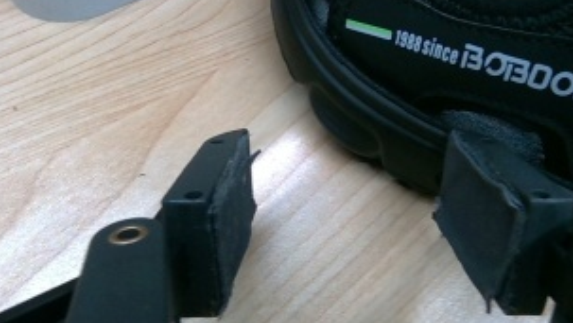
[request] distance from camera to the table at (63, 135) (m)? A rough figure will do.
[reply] approximately 0.13 meters
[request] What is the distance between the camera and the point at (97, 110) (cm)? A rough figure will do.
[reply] approximately 13 centimeters
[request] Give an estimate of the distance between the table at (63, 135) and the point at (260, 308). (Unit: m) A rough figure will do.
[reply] approximately 0.08 meters
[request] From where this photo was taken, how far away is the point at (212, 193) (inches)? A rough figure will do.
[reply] approximately 3 inches
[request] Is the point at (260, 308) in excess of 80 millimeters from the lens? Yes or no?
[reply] yes
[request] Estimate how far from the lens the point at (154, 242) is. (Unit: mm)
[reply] approximately 63 millimeters
